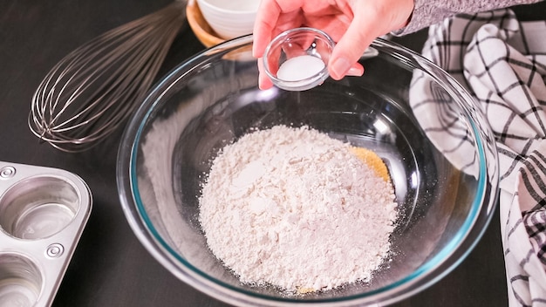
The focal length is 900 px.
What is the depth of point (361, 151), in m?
0.754
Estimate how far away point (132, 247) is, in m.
0.729
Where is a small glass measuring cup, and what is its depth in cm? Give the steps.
Location: (298, 58)
Opposite edges: (268, 76), (332, 39)
Size in the image = √((332 − 268)² + (76 − 39)²) = 74 px
True size ≈ 6.0 cm
Distance = focal length × true size ÷ size in the image = 900 × 6.0 ÷ 74 = 73.0 cm
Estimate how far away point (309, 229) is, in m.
0.678
